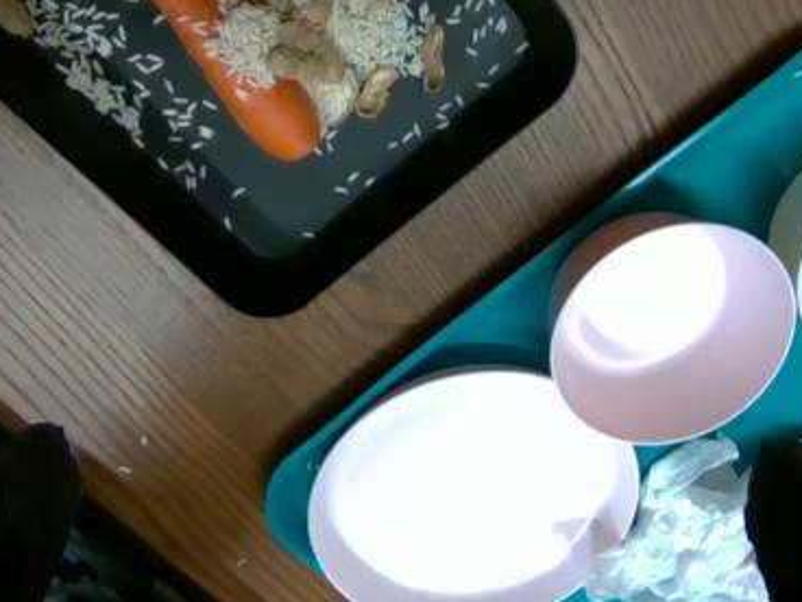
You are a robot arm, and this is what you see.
How far in front of the tool tip does the pale pink bowl at [670, 289] sit along the gripper's axis, ignoring sideways offset?
a: 0.477 m
b: 0.238 m
c: 0.119 m
d: 0.060 m
b: 0.238 m
Does the end effector need a leftward or rightward shift to align with the pale pink bowl at [670, 289]?
a: right
b: left
a: right
Moving forward 0.3 m along where it's aimed, does the hand stay short of the carrot at [273, 112]?
a: No
b: Yes
a: No
Can you confirm the carrot at [273, 112] lies to the right of the end effector?
a: No
b: Yes
a: No
